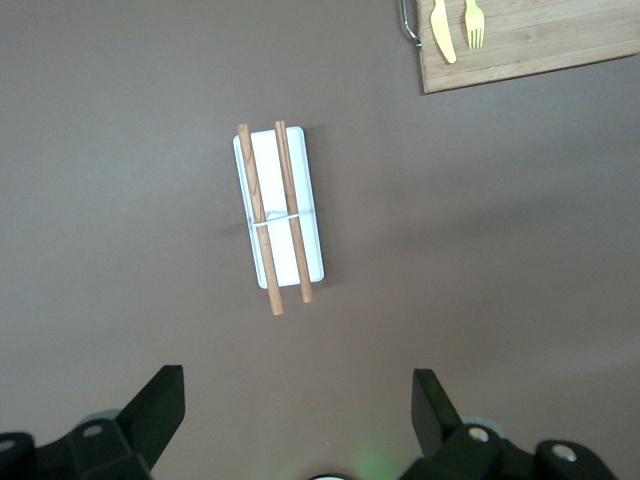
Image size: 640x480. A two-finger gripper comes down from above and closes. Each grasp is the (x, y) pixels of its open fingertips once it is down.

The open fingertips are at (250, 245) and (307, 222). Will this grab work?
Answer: Yes

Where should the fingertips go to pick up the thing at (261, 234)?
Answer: [[249, 227], [302, 182]]

